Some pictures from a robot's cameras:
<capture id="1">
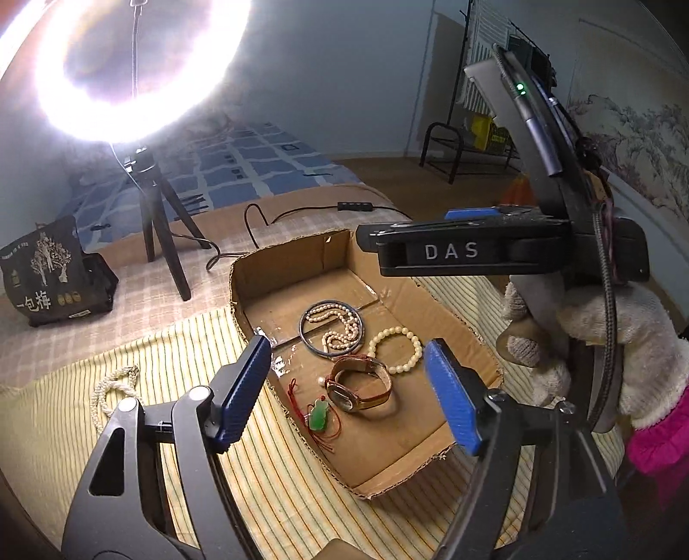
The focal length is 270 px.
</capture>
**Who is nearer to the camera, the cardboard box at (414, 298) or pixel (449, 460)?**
Pixel (449, 460).

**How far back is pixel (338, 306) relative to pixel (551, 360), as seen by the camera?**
20.0 cm.

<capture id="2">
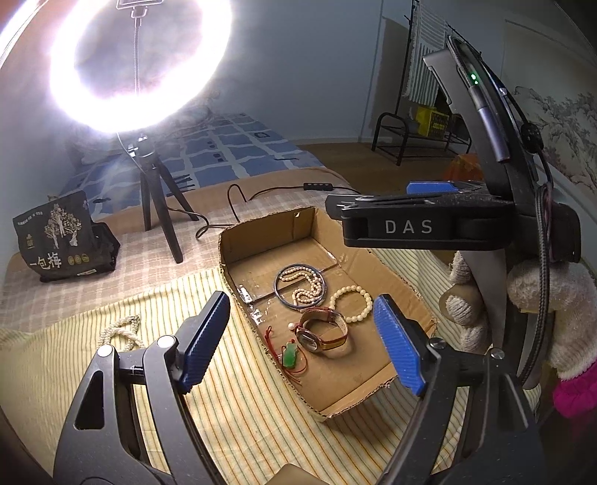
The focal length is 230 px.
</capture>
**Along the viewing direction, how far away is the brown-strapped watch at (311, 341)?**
23.1 cm.

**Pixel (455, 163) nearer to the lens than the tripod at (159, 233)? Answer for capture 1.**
No.

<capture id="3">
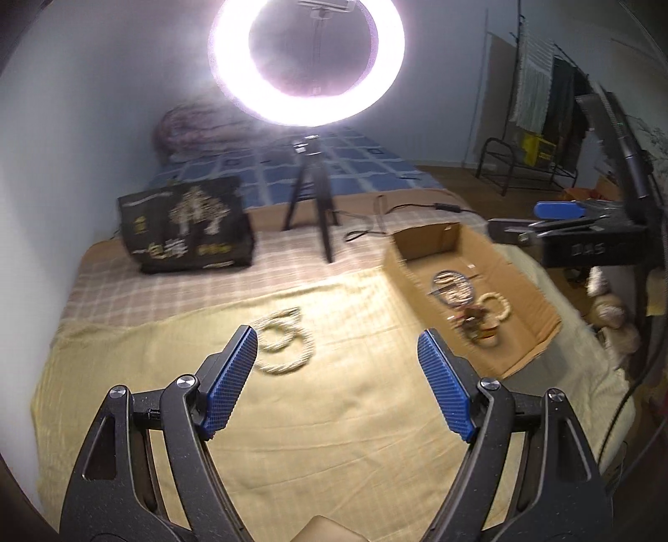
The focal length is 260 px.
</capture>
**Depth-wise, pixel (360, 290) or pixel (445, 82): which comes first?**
Pixel (360, 290).

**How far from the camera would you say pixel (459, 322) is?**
30.4 cm.

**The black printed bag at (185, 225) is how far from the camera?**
35.0 cm.

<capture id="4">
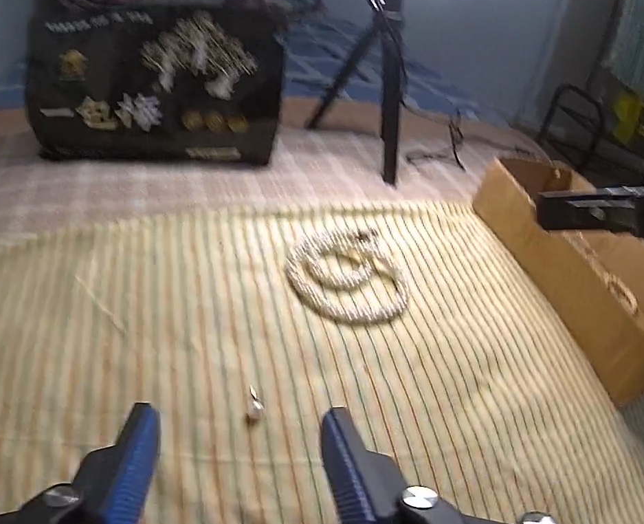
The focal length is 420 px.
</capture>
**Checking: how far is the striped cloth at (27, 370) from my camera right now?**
18.1 cm.

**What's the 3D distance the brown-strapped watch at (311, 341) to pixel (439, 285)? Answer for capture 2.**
24.9 cm.

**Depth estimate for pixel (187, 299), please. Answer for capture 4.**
25.0 cm.

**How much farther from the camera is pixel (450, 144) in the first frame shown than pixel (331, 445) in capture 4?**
153.0 cm.

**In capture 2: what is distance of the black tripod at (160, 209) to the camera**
31.2 cm.

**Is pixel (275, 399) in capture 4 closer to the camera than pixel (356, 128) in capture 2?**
Yes.

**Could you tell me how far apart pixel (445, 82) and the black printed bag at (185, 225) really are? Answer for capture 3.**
202.3 cm.

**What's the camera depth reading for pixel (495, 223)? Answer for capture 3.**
16.0 cm.

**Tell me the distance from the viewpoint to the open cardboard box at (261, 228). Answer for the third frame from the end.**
33.9 cm.

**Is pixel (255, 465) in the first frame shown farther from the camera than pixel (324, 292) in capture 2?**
No.

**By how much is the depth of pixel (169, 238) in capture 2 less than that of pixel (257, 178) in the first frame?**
31.5 cm.

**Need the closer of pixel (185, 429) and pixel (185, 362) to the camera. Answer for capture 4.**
Pixel (185, 429).

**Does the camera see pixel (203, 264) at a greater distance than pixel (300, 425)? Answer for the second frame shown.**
Yes.

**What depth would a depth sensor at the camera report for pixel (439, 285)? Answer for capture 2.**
33.3 cm.

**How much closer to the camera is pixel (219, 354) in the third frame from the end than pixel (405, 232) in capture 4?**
12.8 cm.

